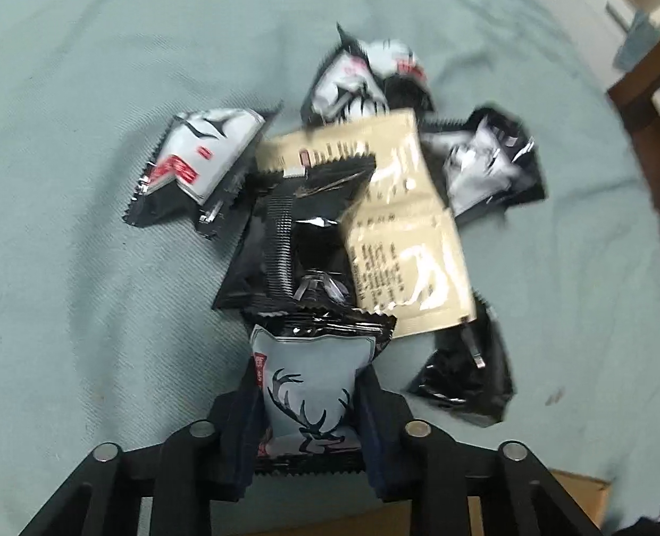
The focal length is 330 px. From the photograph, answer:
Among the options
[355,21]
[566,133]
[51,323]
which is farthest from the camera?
[566,133]

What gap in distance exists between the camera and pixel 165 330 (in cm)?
10.7

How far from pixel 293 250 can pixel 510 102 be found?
232mm

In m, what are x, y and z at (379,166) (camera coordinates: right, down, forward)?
(0.019, -0.038, 0.119)

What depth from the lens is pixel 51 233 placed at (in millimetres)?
98

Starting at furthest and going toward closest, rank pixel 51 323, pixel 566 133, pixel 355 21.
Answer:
pixel 566 133
pixel 355 21
pixel 51 323

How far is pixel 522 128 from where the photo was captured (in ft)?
0.46

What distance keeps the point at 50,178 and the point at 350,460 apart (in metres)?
0.17

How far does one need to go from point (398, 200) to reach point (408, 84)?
0.220 ft

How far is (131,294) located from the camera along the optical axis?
105 mm

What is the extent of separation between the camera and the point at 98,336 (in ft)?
0.32

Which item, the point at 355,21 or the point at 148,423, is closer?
the point at 148,423

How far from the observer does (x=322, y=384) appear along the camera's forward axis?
9.3 centimetres

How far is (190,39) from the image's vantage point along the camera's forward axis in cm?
13.8

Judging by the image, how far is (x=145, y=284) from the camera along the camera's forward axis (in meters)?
0.11

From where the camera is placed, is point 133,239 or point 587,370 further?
point 587,370

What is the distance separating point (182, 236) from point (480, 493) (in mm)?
130

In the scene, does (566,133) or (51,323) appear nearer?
(51,323)

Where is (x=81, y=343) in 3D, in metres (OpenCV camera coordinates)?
(-0.092, 0.028, 0.094)

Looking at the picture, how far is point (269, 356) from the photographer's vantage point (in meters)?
0.09

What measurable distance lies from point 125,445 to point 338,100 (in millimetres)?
155

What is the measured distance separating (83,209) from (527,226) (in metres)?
0.24

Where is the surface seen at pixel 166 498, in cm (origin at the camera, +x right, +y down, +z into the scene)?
(-3.2, 4.6, 4.8)
